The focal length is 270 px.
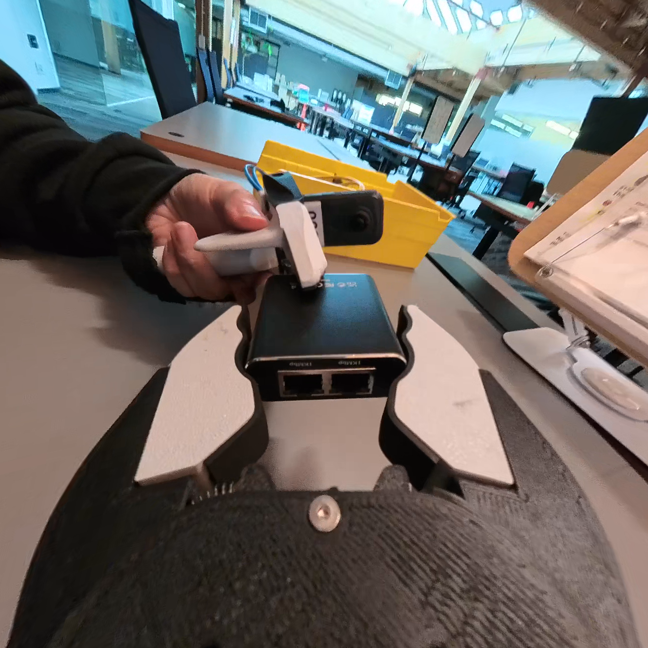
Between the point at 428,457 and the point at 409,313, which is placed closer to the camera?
the point at 428,457

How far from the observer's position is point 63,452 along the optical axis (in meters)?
0.143

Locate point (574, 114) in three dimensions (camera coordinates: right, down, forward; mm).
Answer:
(4504, -3759, 4880)

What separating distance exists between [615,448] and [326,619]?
382 mm

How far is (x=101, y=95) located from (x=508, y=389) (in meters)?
6.010

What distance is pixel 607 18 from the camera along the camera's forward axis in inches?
165.86

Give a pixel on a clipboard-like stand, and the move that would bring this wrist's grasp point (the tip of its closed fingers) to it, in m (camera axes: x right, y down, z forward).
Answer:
(578, 252), offset (0.268, -0.067, 0.141)

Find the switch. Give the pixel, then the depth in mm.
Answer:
[324, 336], 96 mm

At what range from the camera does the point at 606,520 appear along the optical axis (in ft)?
0.671

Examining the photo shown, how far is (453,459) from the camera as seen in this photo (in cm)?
6.3

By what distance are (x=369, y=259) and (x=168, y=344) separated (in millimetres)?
330

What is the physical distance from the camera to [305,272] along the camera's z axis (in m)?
0.112

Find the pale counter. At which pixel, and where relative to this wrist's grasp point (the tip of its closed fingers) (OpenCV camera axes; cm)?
[70, 350], offset (-17.4, 2.6, 4.2)

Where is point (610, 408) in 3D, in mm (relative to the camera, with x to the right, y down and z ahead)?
(330, 98, 314)

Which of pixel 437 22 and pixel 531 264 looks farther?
pixel 437 22

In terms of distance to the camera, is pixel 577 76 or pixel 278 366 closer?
pixel 278 366

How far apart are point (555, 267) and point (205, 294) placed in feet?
1.145

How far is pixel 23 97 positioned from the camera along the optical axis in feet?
0.801

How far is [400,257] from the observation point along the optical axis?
458 mm

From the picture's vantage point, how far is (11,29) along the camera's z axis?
294.7 centimetres

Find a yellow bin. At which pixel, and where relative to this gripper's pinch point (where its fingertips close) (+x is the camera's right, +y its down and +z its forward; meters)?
[393,217], offset (0.101, -0.148, 0.254)
